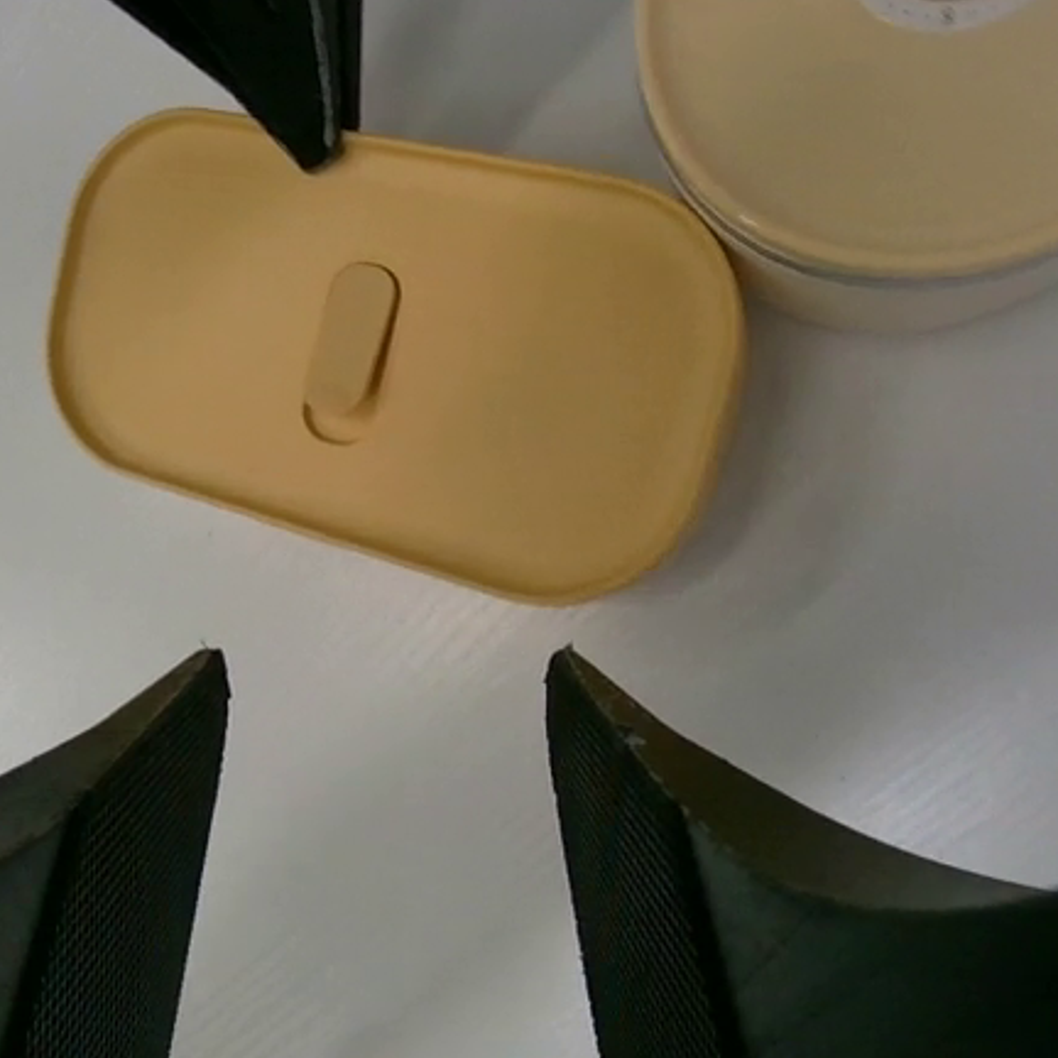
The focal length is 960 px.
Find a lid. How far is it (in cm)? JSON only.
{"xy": [456, 366], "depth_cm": 24.1}
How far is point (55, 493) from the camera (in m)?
0.345
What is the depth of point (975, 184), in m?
0.177
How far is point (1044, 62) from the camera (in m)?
0.174
